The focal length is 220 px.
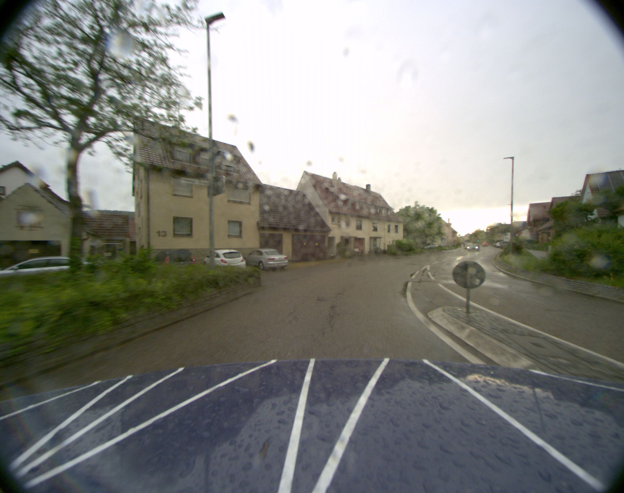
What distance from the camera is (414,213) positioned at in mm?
43647

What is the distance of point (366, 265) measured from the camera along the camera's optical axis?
703 inches

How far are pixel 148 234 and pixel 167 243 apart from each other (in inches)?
46.1

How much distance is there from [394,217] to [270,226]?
2396cm

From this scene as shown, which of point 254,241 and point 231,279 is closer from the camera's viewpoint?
point 231,279

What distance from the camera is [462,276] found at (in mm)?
4676

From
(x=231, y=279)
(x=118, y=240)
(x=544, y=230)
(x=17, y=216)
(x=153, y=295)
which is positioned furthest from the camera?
(x=544, y=230)

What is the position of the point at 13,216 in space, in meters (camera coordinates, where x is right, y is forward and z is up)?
(-14.73, 10.76, 1.59)

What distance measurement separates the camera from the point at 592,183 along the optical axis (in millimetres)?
23123

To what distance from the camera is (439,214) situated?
139 ft

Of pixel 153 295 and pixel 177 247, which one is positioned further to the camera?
pixel 177 247

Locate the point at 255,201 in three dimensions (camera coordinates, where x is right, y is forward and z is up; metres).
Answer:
(-5.04, 19.00, 4.15)

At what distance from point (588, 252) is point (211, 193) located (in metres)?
14.4

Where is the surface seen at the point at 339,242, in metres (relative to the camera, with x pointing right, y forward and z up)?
(3.17, 26.33, 0.83)

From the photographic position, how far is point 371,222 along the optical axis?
3086 centimetres

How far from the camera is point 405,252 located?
106 feet

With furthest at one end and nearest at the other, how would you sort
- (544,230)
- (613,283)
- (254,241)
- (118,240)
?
(544,230)
(118,240)
(254,241)
(613,283)

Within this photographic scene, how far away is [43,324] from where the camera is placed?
3.05 m

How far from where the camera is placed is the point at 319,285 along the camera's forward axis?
9241mm

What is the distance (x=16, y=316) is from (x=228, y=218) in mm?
15083

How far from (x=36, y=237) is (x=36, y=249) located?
2.25 ft

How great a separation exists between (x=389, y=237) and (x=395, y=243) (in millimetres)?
2145
